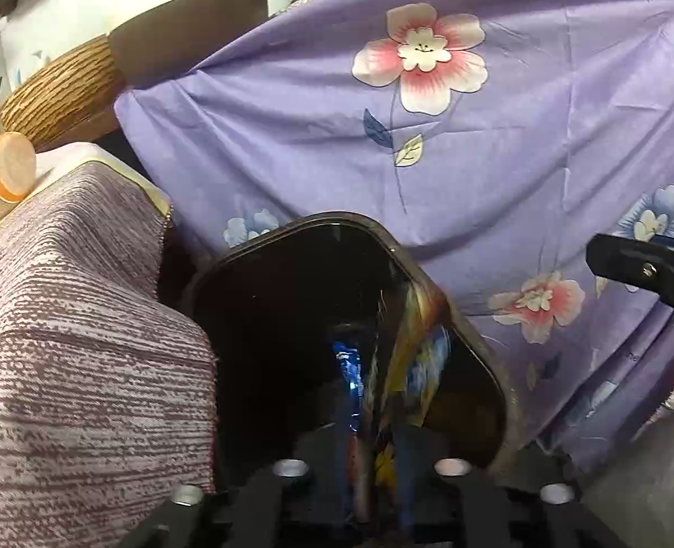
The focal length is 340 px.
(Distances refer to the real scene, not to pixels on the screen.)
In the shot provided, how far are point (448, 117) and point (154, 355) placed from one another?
0.389 meters

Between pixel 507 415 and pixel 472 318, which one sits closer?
pixel 507 415

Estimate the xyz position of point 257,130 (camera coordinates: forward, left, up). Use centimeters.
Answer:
(42.9, 11.1, 19.6)

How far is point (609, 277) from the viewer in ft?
0.338

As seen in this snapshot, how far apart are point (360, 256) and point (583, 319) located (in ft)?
1.047

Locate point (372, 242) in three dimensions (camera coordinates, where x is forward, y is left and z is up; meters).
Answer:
(0.328, -0.034, 0.031)

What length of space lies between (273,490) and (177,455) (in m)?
0.068

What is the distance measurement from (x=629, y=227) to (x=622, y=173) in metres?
0.077

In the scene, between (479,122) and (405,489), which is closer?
(405,489)

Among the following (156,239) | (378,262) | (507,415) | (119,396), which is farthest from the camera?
(378,262)

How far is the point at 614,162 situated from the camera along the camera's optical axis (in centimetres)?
25.5

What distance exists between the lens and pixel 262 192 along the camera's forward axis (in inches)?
18.78

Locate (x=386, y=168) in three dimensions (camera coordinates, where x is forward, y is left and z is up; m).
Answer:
(0.422, -0.061, 0.137)

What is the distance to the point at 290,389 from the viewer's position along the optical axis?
0.493m

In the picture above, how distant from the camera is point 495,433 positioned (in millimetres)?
192

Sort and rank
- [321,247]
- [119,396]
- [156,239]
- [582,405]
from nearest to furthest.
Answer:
[119,396], [156,239], [321,247], [582,405]

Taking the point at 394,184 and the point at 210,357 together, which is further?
the point at 394,184

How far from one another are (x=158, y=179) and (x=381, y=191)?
0.332m

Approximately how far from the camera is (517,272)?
0.400 metres

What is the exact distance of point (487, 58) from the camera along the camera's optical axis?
30.9cm

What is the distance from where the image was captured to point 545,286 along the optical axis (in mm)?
419

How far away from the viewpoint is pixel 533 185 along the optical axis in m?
0.324

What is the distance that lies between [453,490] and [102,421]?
0.346 ft
